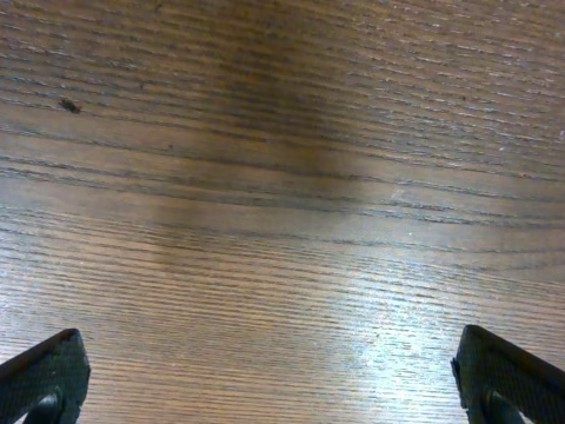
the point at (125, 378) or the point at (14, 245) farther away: point at (125, 378)
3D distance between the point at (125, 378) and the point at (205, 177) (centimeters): 7.9
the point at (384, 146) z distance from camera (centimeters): 11.3
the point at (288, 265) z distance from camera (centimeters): 12.3
